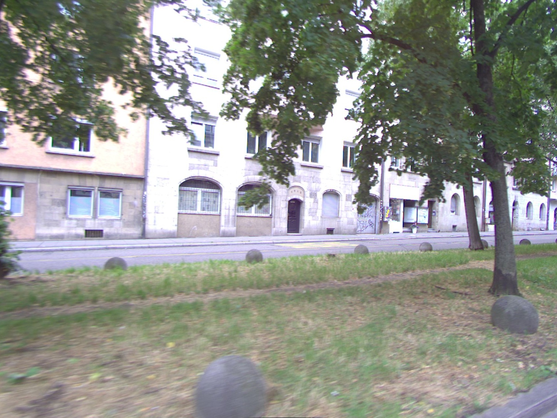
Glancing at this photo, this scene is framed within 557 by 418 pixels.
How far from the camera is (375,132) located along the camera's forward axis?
24.5 feet

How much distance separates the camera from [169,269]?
7.30 meters

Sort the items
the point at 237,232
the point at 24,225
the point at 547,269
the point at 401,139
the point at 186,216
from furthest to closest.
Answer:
the point at 237,232, the point at 186,216, the point at 24,225, the point at 547,269, the point at 401,139

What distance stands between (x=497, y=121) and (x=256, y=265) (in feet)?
18.9

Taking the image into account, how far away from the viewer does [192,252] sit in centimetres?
1178

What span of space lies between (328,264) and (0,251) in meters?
6.43

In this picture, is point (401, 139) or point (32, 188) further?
point (32, 188)

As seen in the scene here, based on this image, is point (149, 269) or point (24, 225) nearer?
point (149, 269)

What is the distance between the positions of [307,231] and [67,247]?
12.9 meters

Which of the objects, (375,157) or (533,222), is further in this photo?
(533,222)

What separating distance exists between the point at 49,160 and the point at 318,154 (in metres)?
14.4

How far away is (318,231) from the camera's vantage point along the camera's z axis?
2204 centimetres

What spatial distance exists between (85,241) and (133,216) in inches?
116

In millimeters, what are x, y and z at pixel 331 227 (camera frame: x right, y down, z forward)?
(3543, 1172, 22754)

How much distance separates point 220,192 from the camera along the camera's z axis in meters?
18.8

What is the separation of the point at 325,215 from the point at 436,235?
761 centimetres

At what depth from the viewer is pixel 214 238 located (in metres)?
16.4

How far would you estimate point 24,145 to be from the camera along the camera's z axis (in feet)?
48.1

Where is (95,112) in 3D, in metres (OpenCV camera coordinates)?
(-3.18, -1.60, 6.06)

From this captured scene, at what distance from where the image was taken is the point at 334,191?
23015 mm

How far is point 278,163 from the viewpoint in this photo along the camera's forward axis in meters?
7.19

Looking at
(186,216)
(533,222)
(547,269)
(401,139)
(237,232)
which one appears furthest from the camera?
(533,222)

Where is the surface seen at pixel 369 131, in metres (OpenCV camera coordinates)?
(2.09, -1.72, 7.86)
